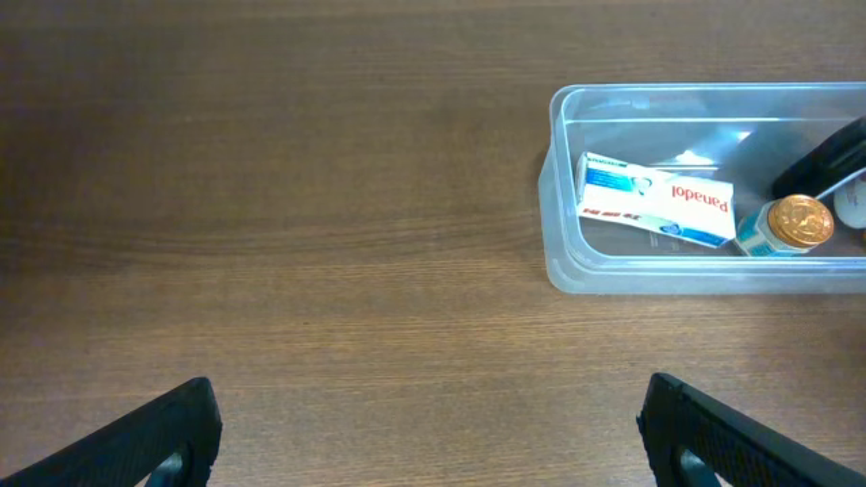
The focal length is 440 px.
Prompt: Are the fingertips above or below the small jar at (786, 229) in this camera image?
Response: below

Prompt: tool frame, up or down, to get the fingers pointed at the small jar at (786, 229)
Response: down

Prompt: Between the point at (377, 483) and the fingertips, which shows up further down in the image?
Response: the point at (377, 483)

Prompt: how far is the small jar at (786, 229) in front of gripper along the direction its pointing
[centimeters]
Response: 21.5cm

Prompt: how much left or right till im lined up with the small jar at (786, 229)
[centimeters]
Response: 25.4cm to the right

